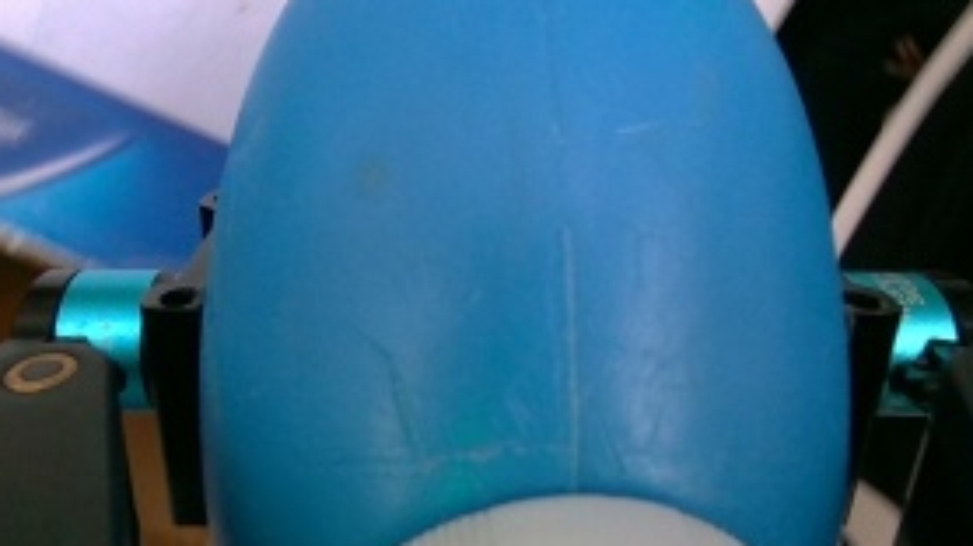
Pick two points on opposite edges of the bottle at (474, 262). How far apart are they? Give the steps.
True size ≈ 6.0 cm
Edge pixels: (211, 262), (834, 262)
Size in pixels = 834 − 211 = 623 px
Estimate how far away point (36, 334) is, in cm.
8.6
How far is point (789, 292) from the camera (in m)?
0.068
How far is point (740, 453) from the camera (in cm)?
6.2
